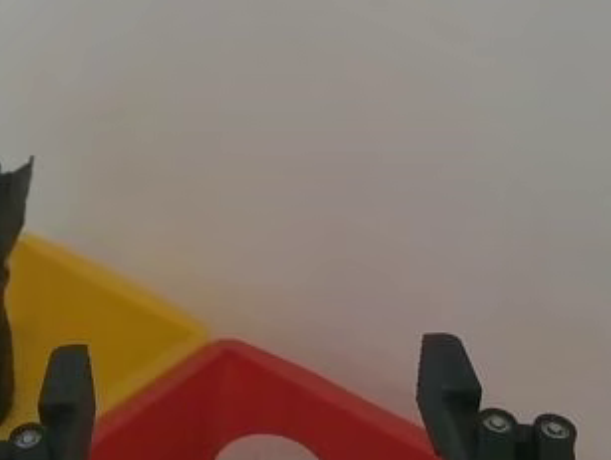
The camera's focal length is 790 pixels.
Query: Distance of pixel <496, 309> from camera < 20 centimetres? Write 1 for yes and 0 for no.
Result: 0
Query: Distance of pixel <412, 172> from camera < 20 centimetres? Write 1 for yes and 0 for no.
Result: 0
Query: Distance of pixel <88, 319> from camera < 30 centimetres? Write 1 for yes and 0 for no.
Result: 0
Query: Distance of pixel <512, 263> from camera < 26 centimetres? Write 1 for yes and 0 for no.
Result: 0
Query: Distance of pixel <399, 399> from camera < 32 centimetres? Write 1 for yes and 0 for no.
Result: 0
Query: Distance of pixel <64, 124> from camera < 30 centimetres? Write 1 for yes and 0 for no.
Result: 0
